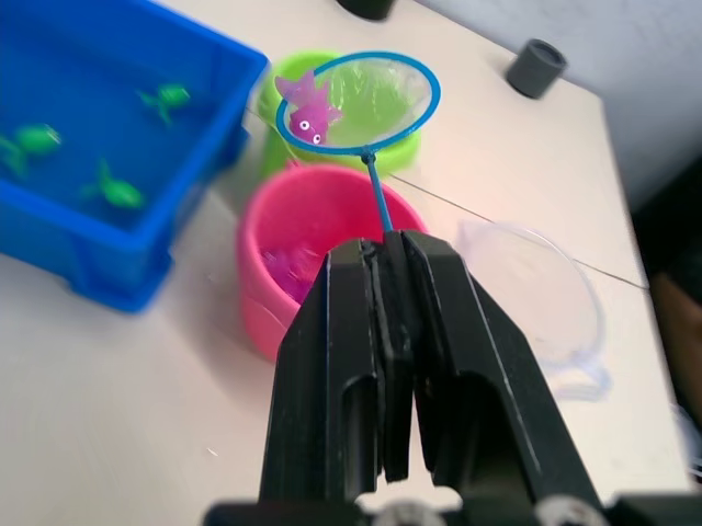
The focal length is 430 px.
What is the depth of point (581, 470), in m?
0.06
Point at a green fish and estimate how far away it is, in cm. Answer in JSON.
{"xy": [171, 95], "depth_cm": 33.9}
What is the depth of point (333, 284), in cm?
6.9
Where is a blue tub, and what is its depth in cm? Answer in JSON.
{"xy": [105, 249], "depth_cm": 21.5}
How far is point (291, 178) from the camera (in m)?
0.25
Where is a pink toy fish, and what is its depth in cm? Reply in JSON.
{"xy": [310, 121], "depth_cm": 21.1}
